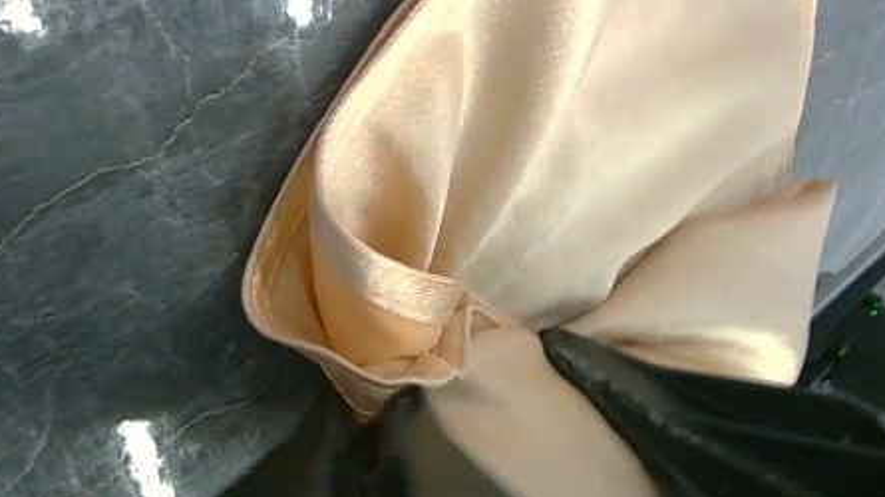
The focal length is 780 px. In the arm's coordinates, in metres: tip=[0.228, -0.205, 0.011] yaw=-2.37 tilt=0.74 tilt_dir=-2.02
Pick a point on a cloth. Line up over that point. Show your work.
Cloth: pixel (555, 146)
Where the gripper would land: (354, 371)
Gap right in the picture ~ 0.053 m
Gap up in the picture ~ 0.032 m
Picture right, in the arm's axes = (cos(yaw), sin(yaw)) = (cos(-2.37), sin(-2.37)) = (-0.717, -0.697)
Picture up, in the arm's axes = (-sin(yaw), cos(yaw)) = (0.697, -0.717)
Move = gap right * picture right + gap up * picture up = 0.053 * (-0.717, -0.697) + 0.032 * (0.697, -0.717) = (-0.016, -0.060) m
Goal = tip + move = (0.228, -0.205) + (-0.016, -0.060) = (0.212, -0.265) m
Distance to move = sqrt((-0.016)**2 + (-0.060)**2) = 0.062 m
Lined up to begin with (within 0.02 m)? 0.062 >= 0.02, so no
